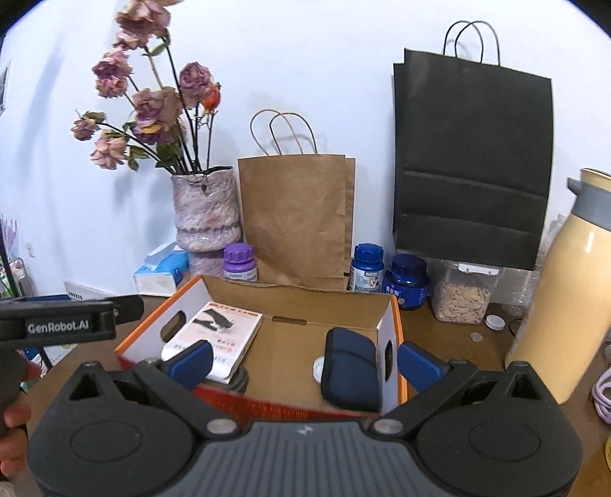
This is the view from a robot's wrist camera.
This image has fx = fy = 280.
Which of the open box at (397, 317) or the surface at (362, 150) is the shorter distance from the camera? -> the open box at (397, 317)
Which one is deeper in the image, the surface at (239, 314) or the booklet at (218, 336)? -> the surface at (239, 314)
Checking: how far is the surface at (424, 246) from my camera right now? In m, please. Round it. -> 0.41 meters
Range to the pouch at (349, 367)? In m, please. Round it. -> 0.32 meters
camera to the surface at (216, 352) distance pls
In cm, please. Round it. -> 33 centimeters
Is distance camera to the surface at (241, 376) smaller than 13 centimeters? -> no
